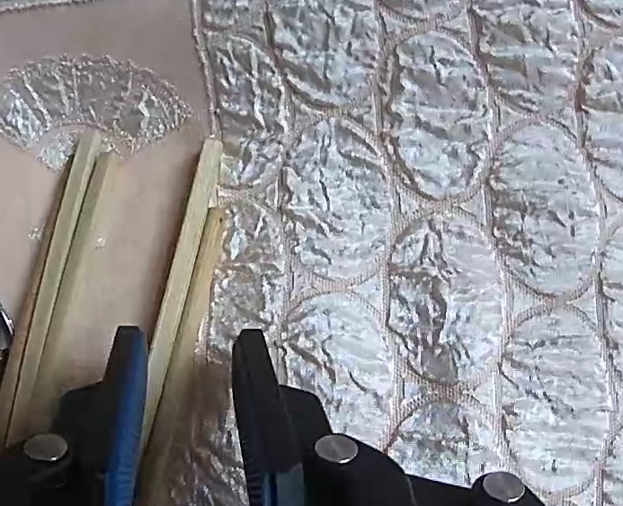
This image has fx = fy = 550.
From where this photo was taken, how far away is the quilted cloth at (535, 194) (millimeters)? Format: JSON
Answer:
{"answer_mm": 133}
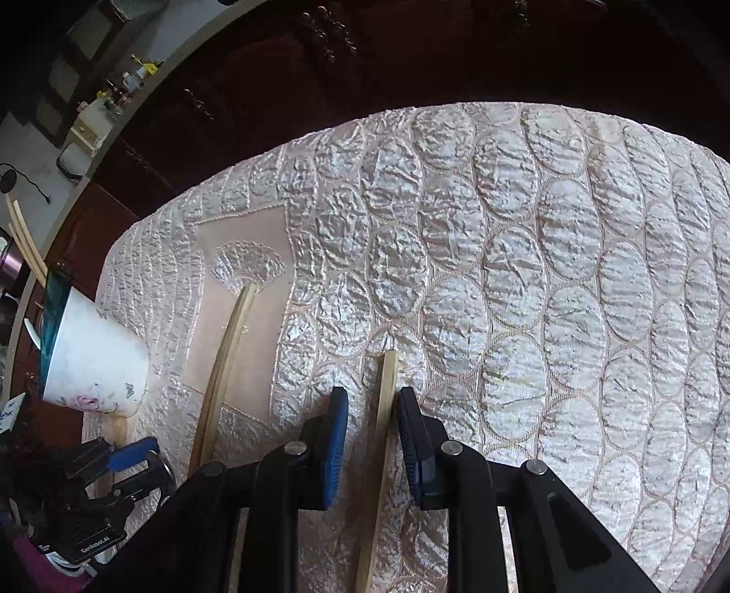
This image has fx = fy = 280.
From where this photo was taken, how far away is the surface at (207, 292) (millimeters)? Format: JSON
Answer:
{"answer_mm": 191}
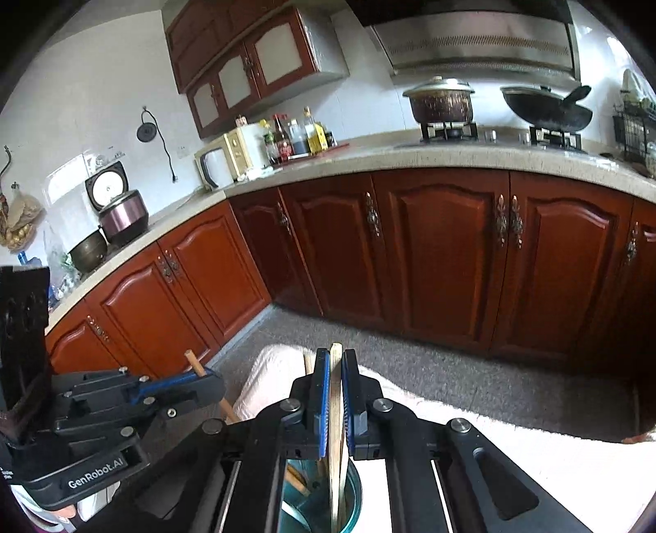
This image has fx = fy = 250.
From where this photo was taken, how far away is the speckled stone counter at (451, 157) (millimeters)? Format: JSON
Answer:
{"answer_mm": 506}
